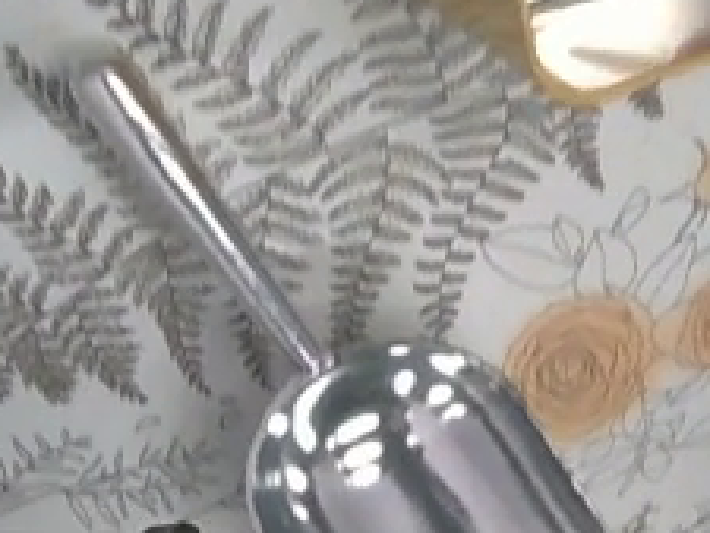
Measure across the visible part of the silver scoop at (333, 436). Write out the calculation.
Real size ≈ 4.9 cm
Endpoints: (247, 494), (460, 353)
Size in pixels = √((460 − 247)² + (494 − 353)²) = 255 px
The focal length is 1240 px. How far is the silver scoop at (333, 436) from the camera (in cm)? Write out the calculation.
Distance from the camera = focal length × real size / size in pixels = 1240 × 4.9 / 255 = 23.8 cm
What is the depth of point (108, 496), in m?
0.253
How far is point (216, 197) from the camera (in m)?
0.222
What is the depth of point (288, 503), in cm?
23.3
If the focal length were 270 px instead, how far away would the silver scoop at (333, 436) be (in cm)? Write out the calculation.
Distance from the camera = focal length × real size / size in pixels = 270 × 4.9 / 255 = 5.2 cm
